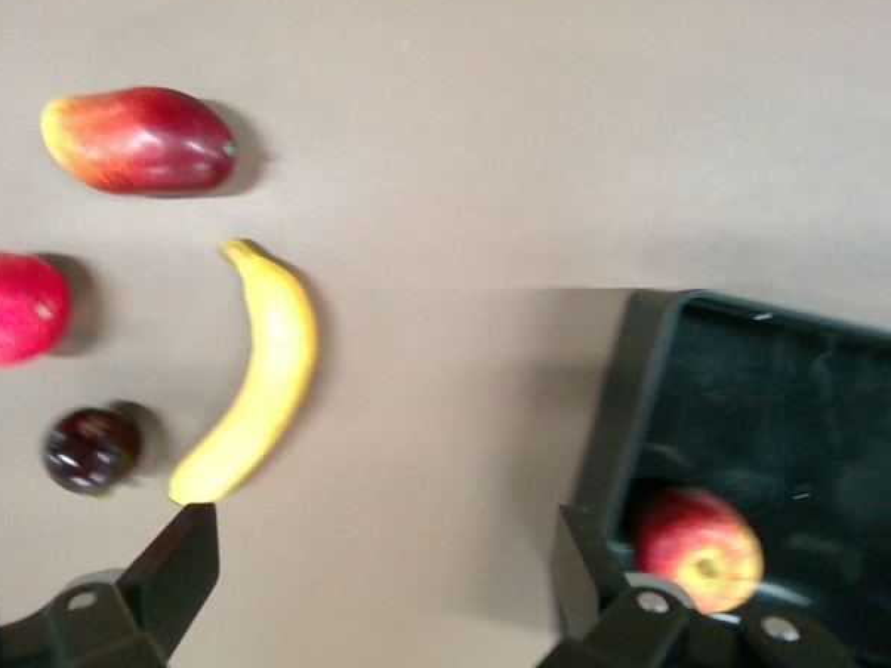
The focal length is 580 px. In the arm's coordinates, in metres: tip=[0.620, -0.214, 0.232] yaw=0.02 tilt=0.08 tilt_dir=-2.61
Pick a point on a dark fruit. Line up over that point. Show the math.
Dark fruit: pixel (89, 451)
Spot straight below the gripper: (431, 364)
Error right in the picture ~ -0.223 m
Error up in the picture ~ -0.047 m
Picture right, in the arm's axes = (cos(yaw), sin(yaw)) = (cos(0.02), sin(0.02)) = (1.000, 0.020)
Picture up, in the arm's axes = (-sin(yaw), cos(yaw)) = (-0.020, 1.000)
Move = error right * picture right + error up * picture up = -0.223 * (1.000, 0.020) + (-0.047) * (-0.020, 1.000) = (-0.222, -0.051) m
Goal = tip + move = (0.620, -0.214) + (-0.222, -0.051) = (0.398, -0.265) m
Distance to move = sqrt((-0.222)**2 + (-0.051)**2) = 0.228 m
Lined up before moving (within 0.02 m)? 0.228 >= 0.02, so no
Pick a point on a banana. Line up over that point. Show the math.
Banana: pixel (258, 379)
Spot straight below the gripper: (431, 364)
Error right in the picture ~ -0.110 m
Error up in the picture ~ -0.002 m
Picture right, in the arm's axes = (cos(yaw), sin(yaw)) = (cos(0.02), sin(0.02)) = (1.000, 0.020)
Picture up, in the arm's axes = (-sin(yaw), cos(yaw)) = (-0.020, 1.000)
Move = error right * picture right + error up * picture up = -0.110 * (1.000, 0.020) + (-0.002) * (-0.020, 1.000) = (-0.110, -0.004) m
Goal = tip + move = (0.620, -0.214) + (-0.110, -0.004) = (0.510, -0.218) m
Distance to move = sqrt((-0.110)**2 + (-0.004)**2) = 0.110 m
Lined up before moving (within 0.02 m)? 0.110 >= 0.02, so no
